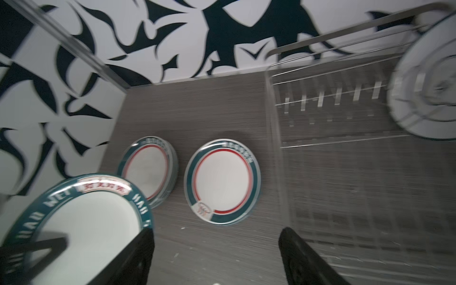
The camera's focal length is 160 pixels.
What direction, left or right, puts the gripper in line with the plate seen at x=222, y=179?
right

Please find the distance between the dish rack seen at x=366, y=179 and the gripper's fingertips. A rough figure will do.
roughly 37 centimeters

